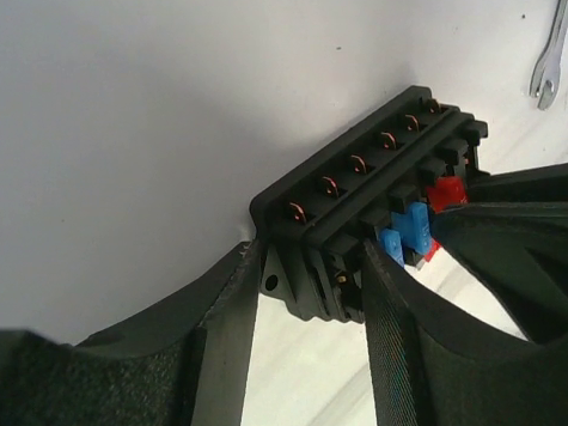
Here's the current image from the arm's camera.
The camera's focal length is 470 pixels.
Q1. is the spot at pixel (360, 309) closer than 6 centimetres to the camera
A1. no

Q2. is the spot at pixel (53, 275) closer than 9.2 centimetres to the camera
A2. no

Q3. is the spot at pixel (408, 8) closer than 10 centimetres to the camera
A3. no

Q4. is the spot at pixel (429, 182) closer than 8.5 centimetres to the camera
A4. no

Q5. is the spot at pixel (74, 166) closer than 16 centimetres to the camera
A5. yes

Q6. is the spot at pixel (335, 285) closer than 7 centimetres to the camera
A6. no

